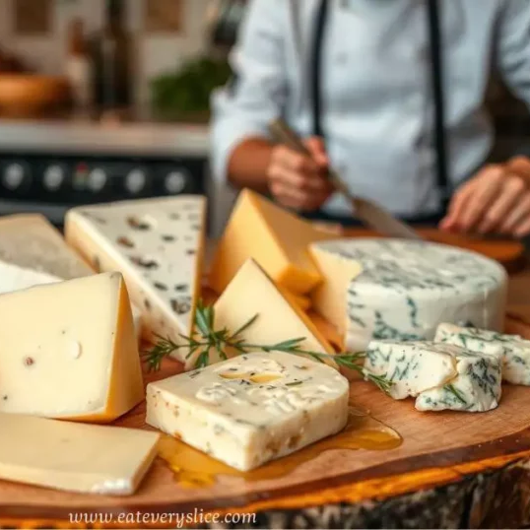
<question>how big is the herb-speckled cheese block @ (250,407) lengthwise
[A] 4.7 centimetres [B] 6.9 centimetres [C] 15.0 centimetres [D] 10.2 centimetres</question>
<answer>D</answer>
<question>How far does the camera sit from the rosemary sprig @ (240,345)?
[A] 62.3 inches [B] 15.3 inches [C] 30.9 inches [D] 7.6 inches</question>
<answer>C</answer>
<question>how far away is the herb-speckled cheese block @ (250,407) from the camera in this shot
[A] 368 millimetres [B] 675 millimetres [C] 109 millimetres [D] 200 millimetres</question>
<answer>B</answer>
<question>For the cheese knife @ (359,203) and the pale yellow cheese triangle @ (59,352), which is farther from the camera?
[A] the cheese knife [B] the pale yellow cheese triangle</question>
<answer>A</answer>
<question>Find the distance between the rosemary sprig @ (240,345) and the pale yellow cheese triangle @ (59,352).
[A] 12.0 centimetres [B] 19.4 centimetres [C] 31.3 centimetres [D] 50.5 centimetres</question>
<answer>A</answer>
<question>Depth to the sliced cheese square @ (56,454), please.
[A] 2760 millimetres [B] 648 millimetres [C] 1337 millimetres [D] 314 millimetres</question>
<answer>B</answer>
